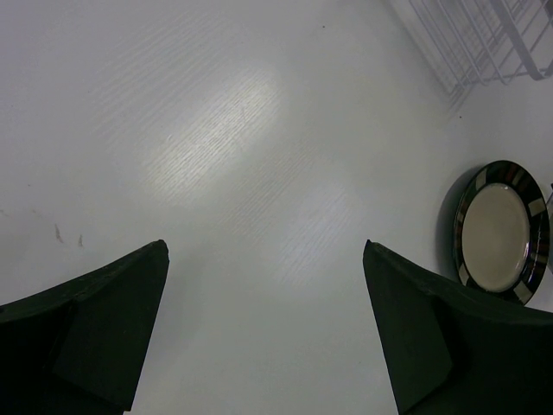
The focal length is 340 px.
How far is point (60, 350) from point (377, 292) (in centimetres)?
10.3

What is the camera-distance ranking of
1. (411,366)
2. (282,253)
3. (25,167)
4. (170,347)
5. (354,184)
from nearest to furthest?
1. (411,366)
2. (25,167)
3. (170,347)
4. (282,253)
5. (354,184)

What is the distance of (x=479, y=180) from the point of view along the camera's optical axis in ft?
1.529

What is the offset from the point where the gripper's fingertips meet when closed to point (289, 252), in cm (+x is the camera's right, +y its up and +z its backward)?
(1.6, -2.9, -21.0)

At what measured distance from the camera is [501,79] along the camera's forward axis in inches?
20.27

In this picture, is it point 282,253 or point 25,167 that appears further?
point 282,253

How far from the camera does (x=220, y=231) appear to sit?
328mm

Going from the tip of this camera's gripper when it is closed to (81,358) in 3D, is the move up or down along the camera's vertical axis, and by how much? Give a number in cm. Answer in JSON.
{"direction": "down", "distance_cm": 2.0}

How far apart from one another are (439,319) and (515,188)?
535 millimetres

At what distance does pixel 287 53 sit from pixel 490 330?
353 millimetres

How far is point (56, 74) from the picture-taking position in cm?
27.0

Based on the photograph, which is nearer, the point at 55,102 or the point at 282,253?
the point at 55,102

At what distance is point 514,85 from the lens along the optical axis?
0.529m

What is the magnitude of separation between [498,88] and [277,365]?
0.509 m

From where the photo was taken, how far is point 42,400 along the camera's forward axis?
74 mm

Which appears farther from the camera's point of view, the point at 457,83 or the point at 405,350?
the point at 457,83

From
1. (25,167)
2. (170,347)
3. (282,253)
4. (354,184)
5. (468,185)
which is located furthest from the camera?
(468,185)

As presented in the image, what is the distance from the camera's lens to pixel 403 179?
1.403 ft

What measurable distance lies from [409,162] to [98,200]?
1.165 ft

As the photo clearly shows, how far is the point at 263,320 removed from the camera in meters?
0.346

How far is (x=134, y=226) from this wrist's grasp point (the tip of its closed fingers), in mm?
189

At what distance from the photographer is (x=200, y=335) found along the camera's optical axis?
31.9 cm

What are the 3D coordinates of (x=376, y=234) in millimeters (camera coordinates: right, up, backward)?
(116, -32, -408)

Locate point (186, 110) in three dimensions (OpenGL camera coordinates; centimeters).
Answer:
(-8.7, 9.1, -31.4)

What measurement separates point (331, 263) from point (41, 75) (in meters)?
0.320

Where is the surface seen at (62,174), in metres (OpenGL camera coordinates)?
(-0.176, 0.027, -0.272)

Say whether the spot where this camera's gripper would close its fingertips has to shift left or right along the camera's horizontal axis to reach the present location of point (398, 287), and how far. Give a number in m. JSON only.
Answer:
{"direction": "right", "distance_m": 0.044}
